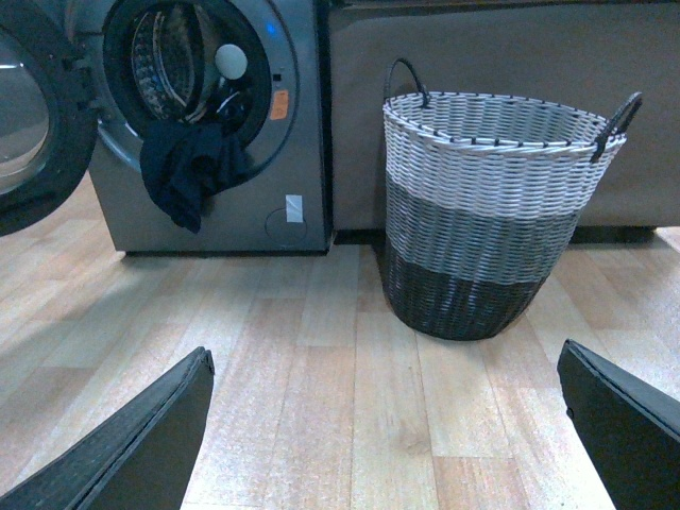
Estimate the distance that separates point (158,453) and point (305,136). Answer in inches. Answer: 38.0 inches.
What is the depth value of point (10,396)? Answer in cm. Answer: 79.2 centimetres.
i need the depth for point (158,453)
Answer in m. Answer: 0.081 metres.
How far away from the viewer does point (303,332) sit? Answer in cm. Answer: 93.3 centimetres.
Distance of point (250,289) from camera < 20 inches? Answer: No.
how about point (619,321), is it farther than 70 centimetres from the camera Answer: Yes.
